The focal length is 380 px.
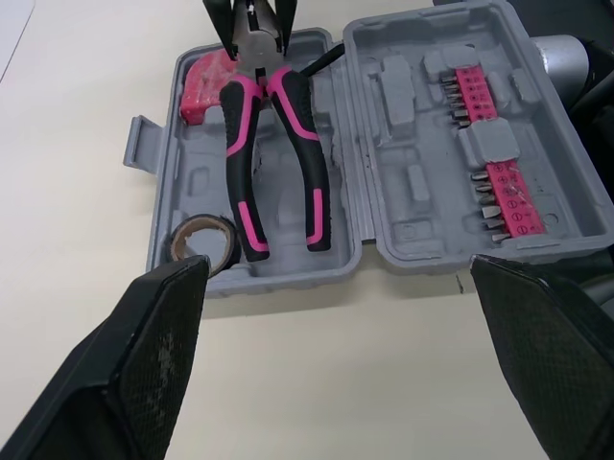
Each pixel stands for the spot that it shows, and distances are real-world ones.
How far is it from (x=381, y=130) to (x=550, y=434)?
0.648ft

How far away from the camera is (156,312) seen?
67mm

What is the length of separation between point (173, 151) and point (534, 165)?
0.220m

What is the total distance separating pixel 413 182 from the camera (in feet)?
0.716

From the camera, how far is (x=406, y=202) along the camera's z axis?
21.6 centimetres

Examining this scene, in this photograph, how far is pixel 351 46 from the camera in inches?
10.43

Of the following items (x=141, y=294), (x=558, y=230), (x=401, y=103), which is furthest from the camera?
(x=401, y=103)

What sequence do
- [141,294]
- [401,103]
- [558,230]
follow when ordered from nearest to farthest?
[141,294] → [558,230] → [401,103]

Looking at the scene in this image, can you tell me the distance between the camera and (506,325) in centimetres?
8.5

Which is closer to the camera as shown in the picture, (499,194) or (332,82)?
(499,194)

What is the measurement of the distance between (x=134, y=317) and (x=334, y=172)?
7.29 inches

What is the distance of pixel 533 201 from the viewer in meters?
0.205

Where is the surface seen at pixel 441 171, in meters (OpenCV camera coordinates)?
(0.079, -0.035, 0.223)

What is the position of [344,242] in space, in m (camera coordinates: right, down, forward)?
(0.021, 0.006, 0.215)

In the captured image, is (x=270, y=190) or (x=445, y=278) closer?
(x=445, y=278)

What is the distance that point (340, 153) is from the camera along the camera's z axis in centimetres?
23.4

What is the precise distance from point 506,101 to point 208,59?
20.5 centimetres

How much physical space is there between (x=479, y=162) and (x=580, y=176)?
0.050 meters

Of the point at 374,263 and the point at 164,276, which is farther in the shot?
the point at 374,263

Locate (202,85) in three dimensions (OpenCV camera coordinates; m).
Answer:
(-0.074, -0.103, 0.269)

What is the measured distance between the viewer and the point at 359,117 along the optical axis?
24.1cm

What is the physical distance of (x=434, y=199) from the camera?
216 mm

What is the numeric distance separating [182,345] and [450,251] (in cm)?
16.0
